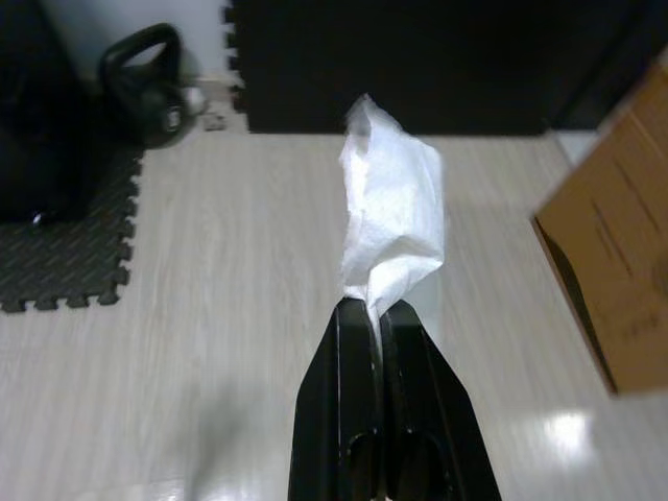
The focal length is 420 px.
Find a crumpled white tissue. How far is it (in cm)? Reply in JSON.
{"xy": [394, 223], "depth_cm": 9.5}
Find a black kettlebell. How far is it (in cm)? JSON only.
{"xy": [151, 88], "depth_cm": 92.0}
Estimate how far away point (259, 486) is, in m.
0.638
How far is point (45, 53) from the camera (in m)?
0.827
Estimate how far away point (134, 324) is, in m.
0.745
